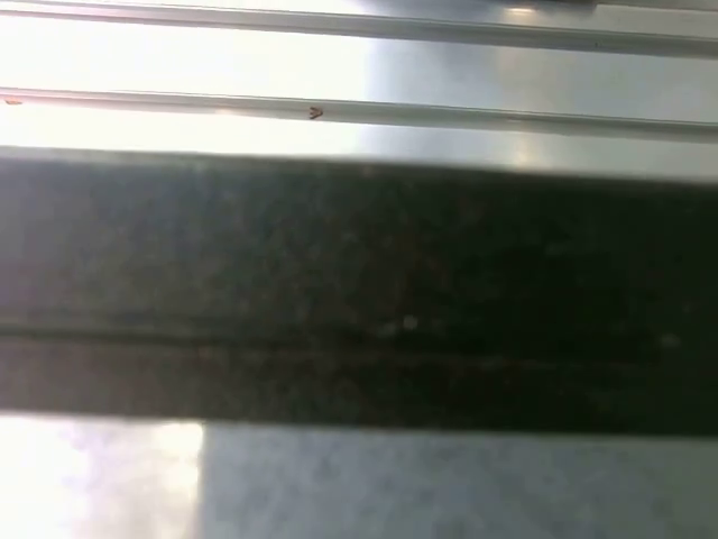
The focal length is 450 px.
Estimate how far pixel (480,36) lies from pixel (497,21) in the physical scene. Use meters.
0.010 m

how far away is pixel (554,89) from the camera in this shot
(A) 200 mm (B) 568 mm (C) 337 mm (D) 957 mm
(A)

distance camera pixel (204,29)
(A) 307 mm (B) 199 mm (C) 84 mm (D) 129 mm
(B)

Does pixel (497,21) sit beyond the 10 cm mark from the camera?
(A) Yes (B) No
(A)

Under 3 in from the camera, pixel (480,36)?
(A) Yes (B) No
(B)

